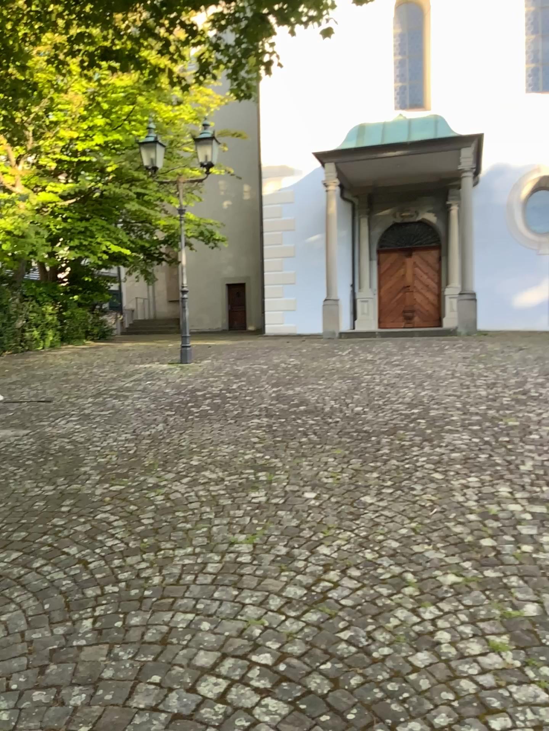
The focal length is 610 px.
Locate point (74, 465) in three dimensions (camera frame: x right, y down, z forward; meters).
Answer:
(-1.43, 0.78, 4.37)

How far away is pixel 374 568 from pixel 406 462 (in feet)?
5.06

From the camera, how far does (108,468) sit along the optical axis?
426cm

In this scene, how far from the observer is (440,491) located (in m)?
3.44

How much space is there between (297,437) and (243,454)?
2.04ft

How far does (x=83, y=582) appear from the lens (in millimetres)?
2588

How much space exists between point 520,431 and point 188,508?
256cm

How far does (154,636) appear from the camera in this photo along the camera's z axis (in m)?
2.16

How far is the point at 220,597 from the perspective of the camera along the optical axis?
2.40 meters

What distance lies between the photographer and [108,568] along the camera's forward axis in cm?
271

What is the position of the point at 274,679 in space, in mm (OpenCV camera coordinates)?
(4, 1007, 1894)

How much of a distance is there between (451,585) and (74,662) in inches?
56.2

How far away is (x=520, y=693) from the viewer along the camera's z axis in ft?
5.86

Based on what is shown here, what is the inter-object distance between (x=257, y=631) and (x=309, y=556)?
0.60m

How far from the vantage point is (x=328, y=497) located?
3477mm

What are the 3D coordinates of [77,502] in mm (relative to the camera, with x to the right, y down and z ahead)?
(-1159, 858, 3586)

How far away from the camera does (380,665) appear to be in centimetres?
192

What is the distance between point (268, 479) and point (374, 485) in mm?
672
